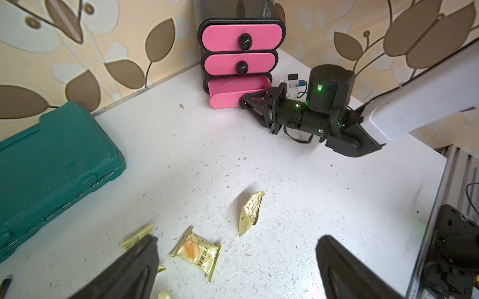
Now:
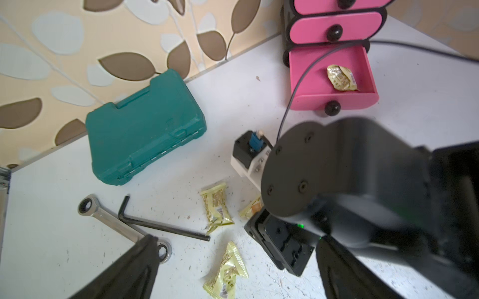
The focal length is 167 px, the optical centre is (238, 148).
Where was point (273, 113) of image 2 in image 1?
[200, 140]
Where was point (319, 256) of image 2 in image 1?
on the gripper
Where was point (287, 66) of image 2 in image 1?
[208, 94]
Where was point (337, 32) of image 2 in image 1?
[243, 67]
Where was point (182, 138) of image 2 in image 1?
[93, 184]
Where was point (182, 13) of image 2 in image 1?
[80, 42]
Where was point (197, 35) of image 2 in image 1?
[105, 64]
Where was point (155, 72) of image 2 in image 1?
[48, 106]
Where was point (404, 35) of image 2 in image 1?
[295, 67]
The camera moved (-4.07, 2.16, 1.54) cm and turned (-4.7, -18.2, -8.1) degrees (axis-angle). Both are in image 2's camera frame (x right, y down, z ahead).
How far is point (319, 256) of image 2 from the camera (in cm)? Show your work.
Same point in image 1: it moves with the camera, so can't triangulate
Depth by eye ≈ 9.4 cm
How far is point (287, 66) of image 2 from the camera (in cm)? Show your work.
Same point in image 1: (208, 94)
Lens distortion: small, but non-square pixels can throw off triangulation
Depth by eye ≈ 45.7 cm
